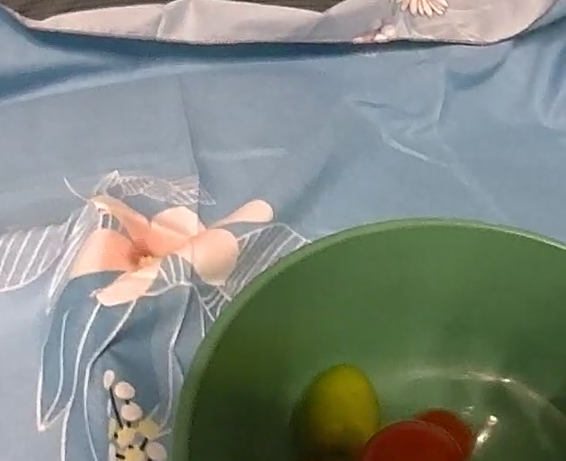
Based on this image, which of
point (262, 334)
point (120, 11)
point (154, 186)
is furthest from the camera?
point (120, 11)

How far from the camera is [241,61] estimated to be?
52.0 centimetres

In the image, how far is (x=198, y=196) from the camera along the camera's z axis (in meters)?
0.32

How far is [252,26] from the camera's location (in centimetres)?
49.2

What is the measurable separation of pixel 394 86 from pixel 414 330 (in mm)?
271

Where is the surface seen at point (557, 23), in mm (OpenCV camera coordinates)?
(278, -242, 511)

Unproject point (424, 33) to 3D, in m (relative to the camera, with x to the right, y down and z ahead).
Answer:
(0.130, -0.203, 0.510)

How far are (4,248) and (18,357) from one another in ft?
0.18

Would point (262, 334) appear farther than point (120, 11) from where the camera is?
No

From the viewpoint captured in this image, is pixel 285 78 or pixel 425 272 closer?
pixel 425 272

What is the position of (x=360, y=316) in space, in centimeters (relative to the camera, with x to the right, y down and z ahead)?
(3.1, 3.4, 21.2)

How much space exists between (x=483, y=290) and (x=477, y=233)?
0.03 m

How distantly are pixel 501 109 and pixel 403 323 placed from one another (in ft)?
1.21

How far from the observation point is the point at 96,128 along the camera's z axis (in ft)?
1.33

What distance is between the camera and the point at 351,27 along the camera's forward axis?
1.643 feet

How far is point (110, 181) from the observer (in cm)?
34.4

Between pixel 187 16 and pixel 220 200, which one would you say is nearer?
pixel 220 200

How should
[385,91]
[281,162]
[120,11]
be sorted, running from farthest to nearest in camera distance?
[120,11] → [385,91] → [281,162]

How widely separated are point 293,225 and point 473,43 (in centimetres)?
33.4

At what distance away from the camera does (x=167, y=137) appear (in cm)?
38.3

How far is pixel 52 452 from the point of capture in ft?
0.65

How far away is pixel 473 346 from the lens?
226 millimetres

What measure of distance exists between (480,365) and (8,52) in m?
0.47
